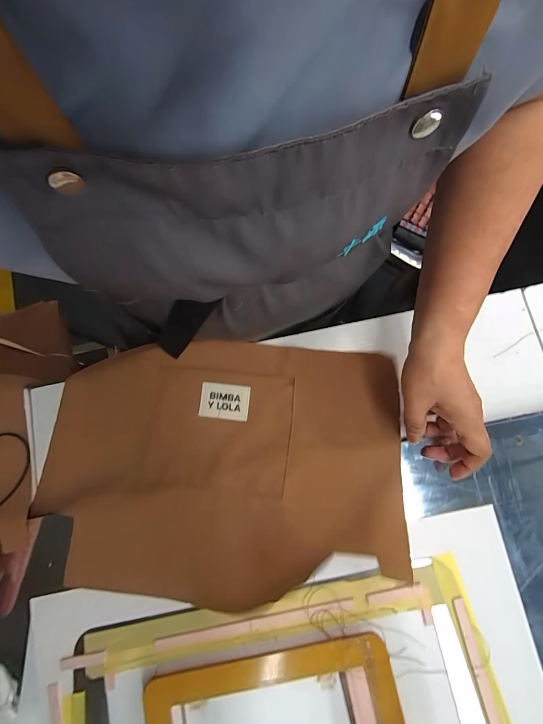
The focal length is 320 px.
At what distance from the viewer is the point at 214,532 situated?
342mm

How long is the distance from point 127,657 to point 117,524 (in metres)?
0.126

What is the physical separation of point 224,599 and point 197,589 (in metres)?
0.030

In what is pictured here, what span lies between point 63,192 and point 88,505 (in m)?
0.330

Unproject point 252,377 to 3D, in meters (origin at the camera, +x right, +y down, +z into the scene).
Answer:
(-0.023, 0.019, 0.392)

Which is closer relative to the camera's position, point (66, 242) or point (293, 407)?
point (66, 242)

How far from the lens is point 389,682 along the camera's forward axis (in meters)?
0.293

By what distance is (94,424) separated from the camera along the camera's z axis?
0.386 m

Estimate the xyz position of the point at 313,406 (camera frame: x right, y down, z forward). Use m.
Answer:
(0.049, 0.052, 0.374)

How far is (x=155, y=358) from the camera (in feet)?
1.303

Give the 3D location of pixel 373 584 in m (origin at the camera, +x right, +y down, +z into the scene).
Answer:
(0.104, 0.227, 0.324)

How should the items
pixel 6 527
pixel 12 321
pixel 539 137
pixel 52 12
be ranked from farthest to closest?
1. pixel 12 321
2. pixel 6 527
3. pixel 539 137
4. pixel 52 12

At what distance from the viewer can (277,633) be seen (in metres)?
0.321

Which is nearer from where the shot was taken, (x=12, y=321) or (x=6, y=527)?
(x=6, y=527)

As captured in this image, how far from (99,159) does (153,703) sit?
449 mm

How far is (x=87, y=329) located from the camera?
0.909 meters

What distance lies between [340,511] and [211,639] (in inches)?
7.33

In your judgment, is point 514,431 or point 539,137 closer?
point 539,137

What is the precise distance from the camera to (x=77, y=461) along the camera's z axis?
1.219ft

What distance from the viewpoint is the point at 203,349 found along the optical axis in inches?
15.67

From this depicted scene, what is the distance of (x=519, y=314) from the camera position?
398 mm

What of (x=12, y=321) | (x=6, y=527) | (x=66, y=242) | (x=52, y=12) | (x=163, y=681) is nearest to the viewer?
(x=52, y=12)

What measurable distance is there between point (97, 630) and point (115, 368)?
0.282 metres
